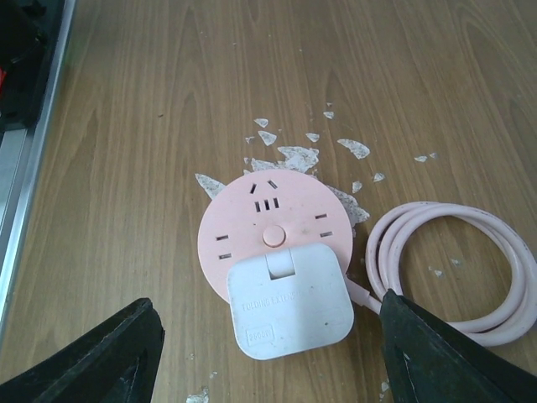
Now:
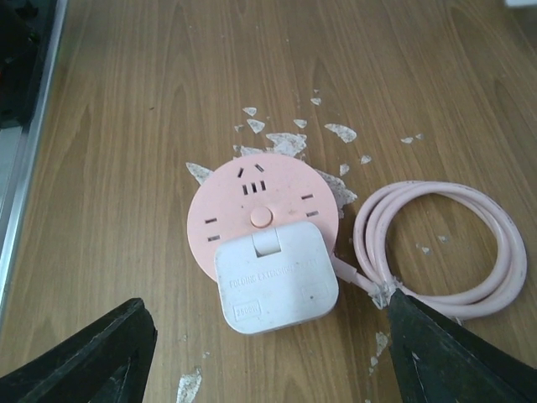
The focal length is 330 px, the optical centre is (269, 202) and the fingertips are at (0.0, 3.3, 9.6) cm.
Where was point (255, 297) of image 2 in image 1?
[269, 321]
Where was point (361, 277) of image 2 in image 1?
[373, 300]
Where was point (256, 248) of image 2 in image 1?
[270, 269]
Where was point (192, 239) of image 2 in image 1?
[202, 256]
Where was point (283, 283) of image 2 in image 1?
[297, 307]
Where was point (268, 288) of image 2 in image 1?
[282, 312]
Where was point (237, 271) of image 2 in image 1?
[250, 293]
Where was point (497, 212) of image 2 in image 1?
[512, 238]
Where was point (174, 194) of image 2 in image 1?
[182, 206]
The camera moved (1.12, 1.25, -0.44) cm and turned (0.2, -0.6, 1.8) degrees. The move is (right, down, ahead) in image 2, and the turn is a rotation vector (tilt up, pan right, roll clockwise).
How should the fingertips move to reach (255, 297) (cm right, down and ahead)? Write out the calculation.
Same point in image 1: (269, 321)
Lens distortion: small
Corrected for the turn = (269, 321) rotated by (-0.2, 0.6, -1.8) degrees = (276, 322)
Shift in y = 322 − 297 = 25 px
Pixels from centre = 322 − 202 = 120 px
Depth = (focal length × move down − pixels from centre × move ahead) / shift = (330 × 1.25 − 120 × (-0.44)) / 25 = (412.5 − (-52.8)) / 25 = 465.3 / 25 = 18.6 cm
Right of the camera = (x − centre x) × depth / focal length = (255 − 269) × 18.6 / 330 = -0.8 cm
Down from the camera = (y − centre y) × depth / focal length = (297 − 202) × 18.6 / 330 = 5.4 cm
Offset = (right, down, depth) − fingertips = (-0.8, 5.4, 18.6) − (0.0, 3.3, 9.6) = (-0.8, 2.1, 9.0) cm
Between the fingers? no
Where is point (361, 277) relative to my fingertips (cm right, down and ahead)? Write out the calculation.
Same point in image 1: (373, 300)
Lens distortion: small
Corrected for the turn = (373, 300) rotated by (-0.2, 0.6, -1.8) degrees = (380, 298)
Shift in y = 298 − 277 = 21 px
Pixels from centre = 298 − 202 = 96 px
Depth = (focal length × move down − pixels from centre × move ahead) / shift = (330 × 1.25 − 96 × (-0.44)) / 21 = (412.5 − (-42.24)) / 21 = 454.74 / 21 = 21.7 cm
Right of the camera = (x − centre x) × depth / focal length = (361 − 269) × 21.7 / 330 = 6.0 cm
Down from the camera = (y − centre y) × depth / focal length = (277 − 202) × 21.7 / 330 = 4.9 cm
Offset = (right, down, depth) − fingertips = (6.0, 4.9, 21.7) − (0.0, 3.3, 9.6) = (6.0, 1.6, 12.1) cm
Between the fingers? no
